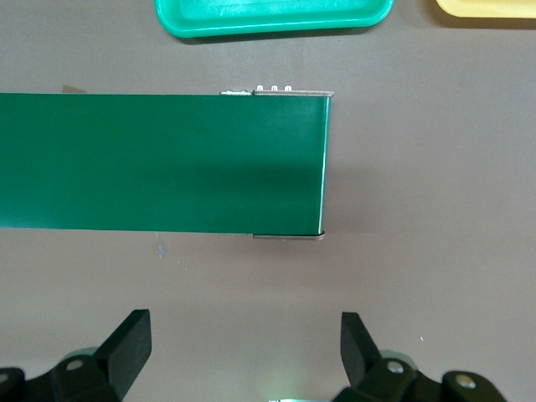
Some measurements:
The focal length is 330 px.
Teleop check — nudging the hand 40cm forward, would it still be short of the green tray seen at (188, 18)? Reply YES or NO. NO
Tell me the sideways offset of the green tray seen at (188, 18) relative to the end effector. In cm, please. 7.9cm to the left
